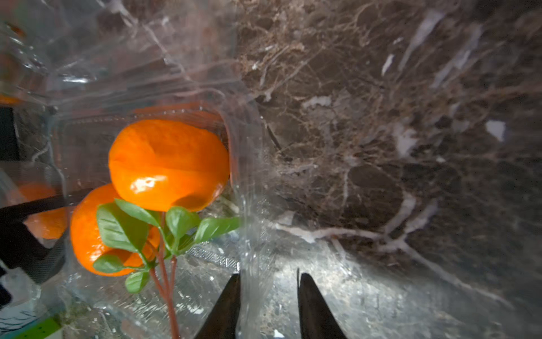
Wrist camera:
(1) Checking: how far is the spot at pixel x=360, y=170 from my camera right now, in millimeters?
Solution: 101 mm
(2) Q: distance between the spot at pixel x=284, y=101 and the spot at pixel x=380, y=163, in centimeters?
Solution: 6.2 cm
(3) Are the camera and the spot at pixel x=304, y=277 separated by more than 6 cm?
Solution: yes
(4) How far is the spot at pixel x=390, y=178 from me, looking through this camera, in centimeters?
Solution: 9.6 cm
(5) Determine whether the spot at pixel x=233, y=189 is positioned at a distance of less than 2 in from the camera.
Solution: no
